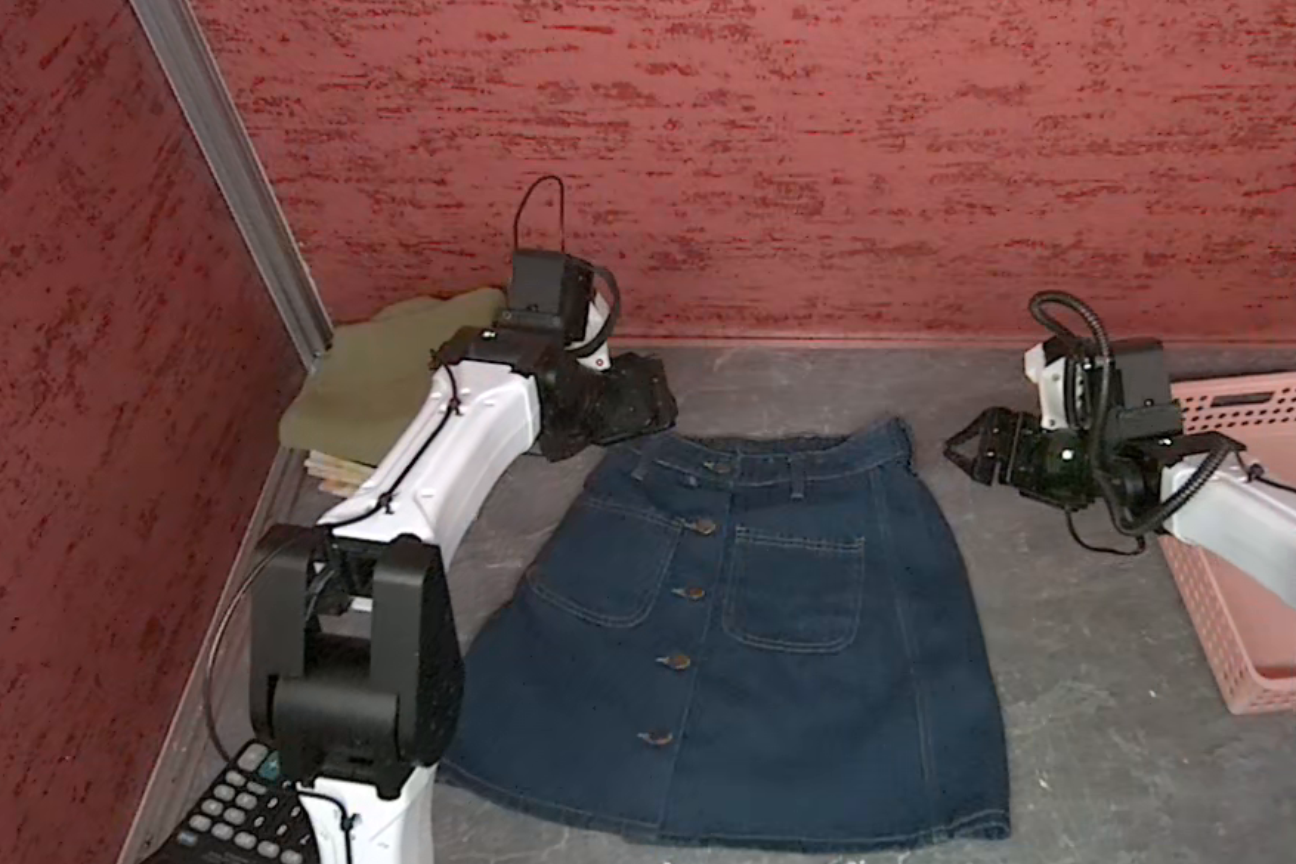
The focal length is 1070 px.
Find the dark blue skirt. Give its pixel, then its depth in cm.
(763, 638), 98.6 cm
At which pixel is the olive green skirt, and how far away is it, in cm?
(365, 377), 115.1 cm
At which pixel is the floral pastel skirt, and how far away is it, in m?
(321, 463), 1.094 m
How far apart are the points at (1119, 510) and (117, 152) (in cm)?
86.5
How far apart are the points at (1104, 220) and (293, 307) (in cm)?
89.9
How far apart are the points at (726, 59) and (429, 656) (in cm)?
65.9
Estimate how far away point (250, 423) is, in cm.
111.9
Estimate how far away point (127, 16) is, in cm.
92.4
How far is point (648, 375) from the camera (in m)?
0.914
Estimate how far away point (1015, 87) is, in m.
1.018
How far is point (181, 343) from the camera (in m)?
1.003
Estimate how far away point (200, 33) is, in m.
0.978
